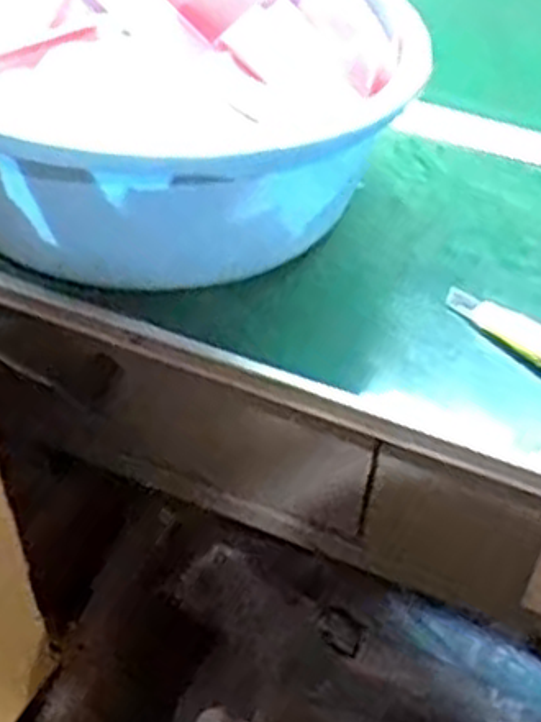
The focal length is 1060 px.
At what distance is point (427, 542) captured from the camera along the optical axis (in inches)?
27.33

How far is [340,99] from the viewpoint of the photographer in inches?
31.10

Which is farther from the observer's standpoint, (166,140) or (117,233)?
(166,140)

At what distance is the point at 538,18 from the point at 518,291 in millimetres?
524

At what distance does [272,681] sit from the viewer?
82.6 cm

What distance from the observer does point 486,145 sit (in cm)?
86.7

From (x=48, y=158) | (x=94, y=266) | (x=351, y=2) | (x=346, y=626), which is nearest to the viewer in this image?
(x=48, y=158)

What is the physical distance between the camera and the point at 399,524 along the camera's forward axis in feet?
2.268

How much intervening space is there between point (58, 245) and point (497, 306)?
0.928 ft

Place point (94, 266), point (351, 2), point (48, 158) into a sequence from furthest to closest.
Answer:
point (351, 2) → point (94, 266) → point (48, 158)

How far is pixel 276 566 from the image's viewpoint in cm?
86.6

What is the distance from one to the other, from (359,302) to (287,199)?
0.353ft

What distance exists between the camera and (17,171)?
587 mm

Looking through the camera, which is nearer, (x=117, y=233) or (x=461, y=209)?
(x=117, y=233)

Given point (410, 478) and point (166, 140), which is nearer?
point (410, 478)

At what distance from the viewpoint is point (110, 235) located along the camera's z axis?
0.615 metres

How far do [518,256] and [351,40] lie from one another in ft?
0.656

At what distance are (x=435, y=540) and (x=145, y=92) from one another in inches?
15.22

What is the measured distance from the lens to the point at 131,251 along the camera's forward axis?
2.086 feet

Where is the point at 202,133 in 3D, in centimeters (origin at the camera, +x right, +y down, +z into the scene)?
(-5.3, -17.6, 80.9)

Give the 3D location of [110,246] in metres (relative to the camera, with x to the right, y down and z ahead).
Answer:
(-0.095, -0.068, 0.628)

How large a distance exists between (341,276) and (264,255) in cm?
5.9

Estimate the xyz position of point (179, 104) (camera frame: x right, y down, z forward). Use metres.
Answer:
(-0.070, -0.198, 0.801)
